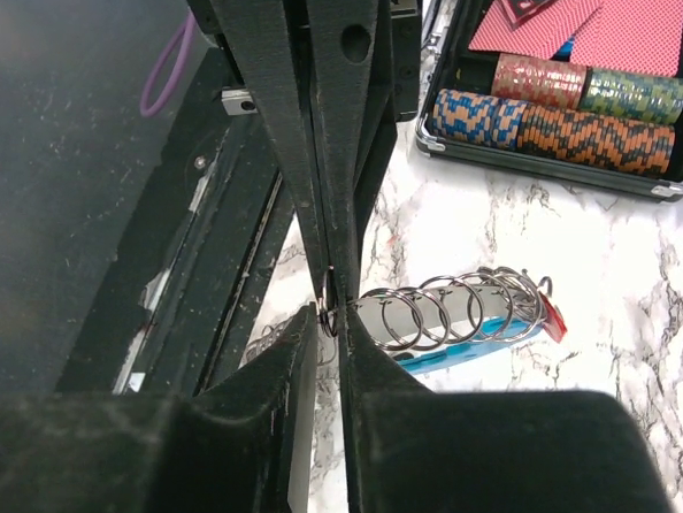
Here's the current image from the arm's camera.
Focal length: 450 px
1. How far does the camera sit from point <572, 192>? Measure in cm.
36.5 centimeters
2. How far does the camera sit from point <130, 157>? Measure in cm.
45.2 centimeters
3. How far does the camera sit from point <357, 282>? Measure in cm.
14.9 centimeters
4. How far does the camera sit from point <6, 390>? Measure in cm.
39.2 centimeters
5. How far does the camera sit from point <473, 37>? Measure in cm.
40.5 centimeters
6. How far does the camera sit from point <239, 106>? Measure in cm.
18.4 centimeters
